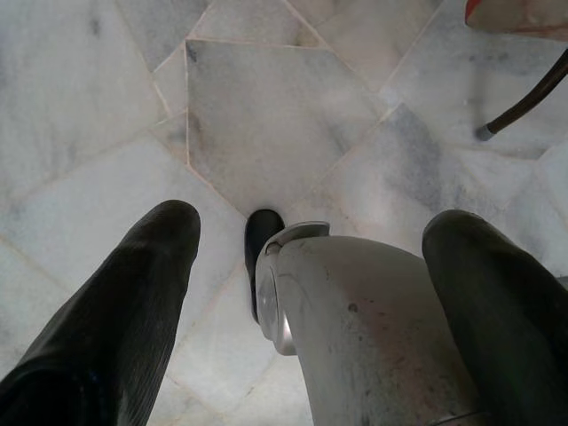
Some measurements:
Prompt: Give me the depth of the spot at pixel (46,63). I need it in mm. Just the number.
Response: 587

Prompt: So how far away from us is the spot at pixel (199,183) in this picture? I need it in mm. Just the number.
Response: 608

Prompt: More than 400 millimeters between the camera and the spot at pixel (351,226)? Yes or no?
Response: Yes.

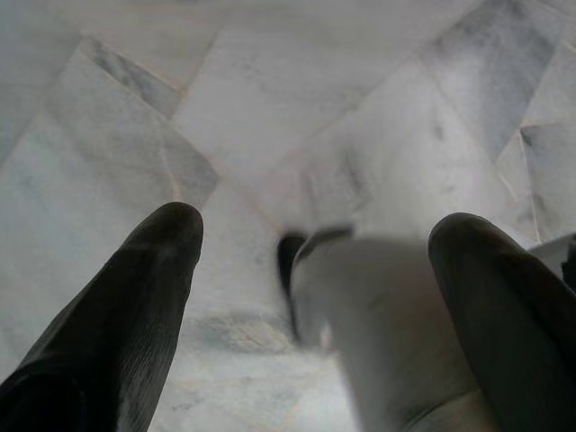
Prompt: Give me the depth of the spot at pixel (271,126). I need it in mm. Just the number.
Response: 630

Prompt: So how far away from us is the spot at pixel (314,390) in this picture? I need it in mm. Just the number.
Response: 645

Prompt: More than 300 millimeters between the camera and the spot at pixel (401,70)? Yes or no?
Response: Yes.

